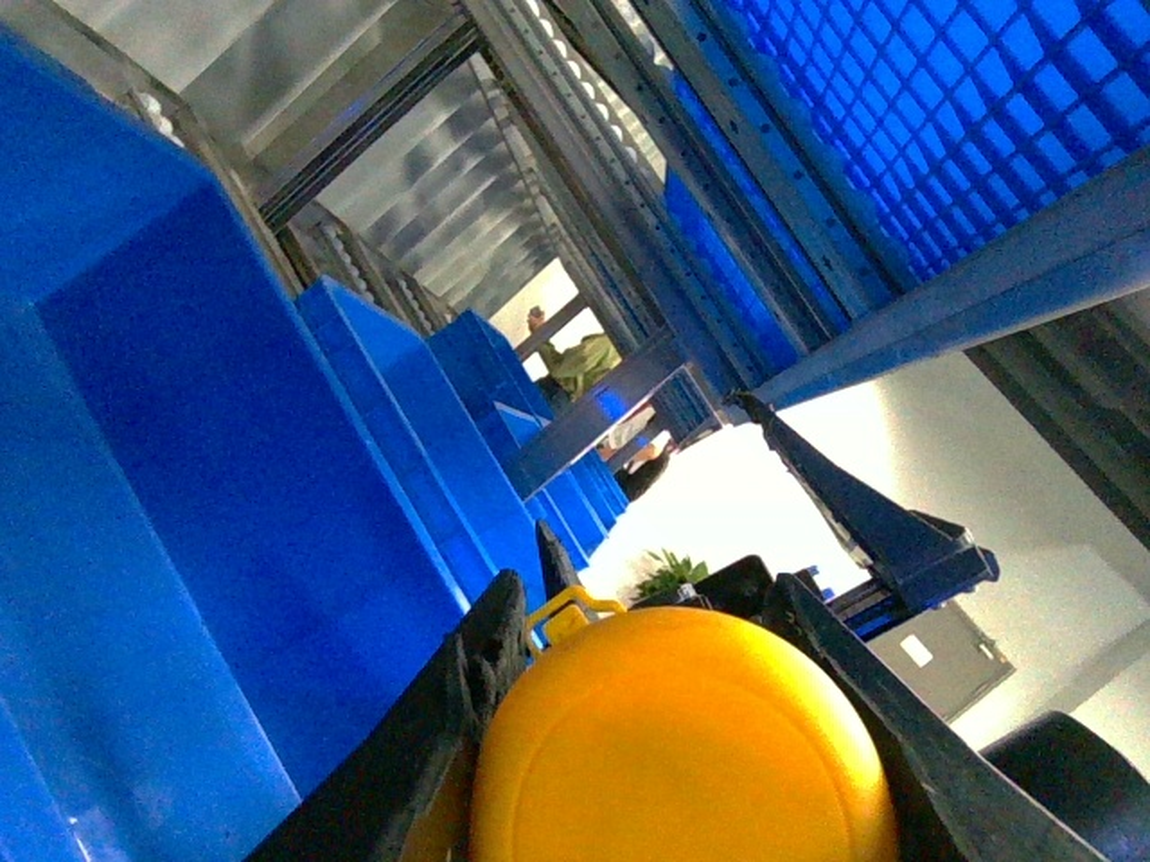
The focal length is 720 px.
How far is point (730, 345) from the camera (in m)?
0.849
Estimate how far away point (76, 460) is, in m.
0.403
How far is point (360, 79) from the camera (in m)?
0.949
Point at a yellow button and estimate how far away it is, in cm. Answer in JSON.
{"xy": [683, 744], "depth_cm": 6.3}
